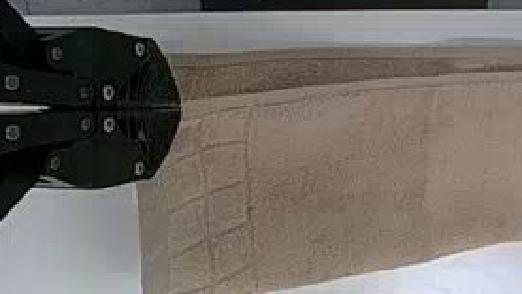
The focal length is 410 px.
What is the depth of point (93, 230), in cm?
26.4
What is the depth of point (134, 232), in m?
0.27
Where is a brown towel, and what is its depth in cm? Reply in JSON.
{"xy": [328, 179], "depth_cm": 30.8}
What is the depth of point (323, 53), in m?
0.29
